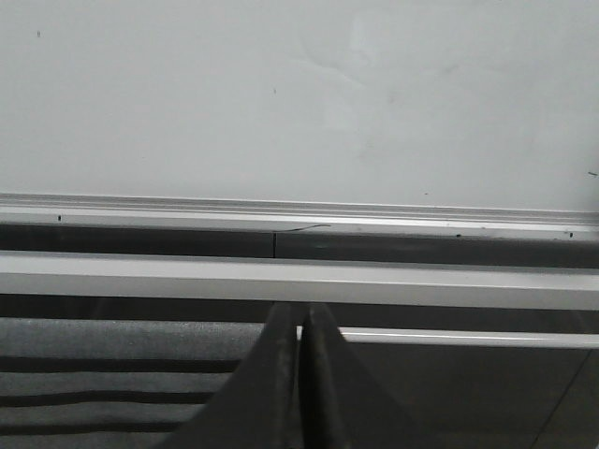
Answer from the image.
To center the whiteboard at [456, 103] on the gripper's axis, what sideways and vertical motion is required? 3.0 inches to the right and 1.6 inches up
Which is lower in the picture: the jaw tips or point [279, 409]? point [279, 409]
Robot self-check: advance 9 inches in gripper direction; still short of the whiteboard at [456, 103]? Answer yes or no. no
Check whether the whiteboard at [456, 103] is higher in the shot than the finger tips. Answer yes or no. yes
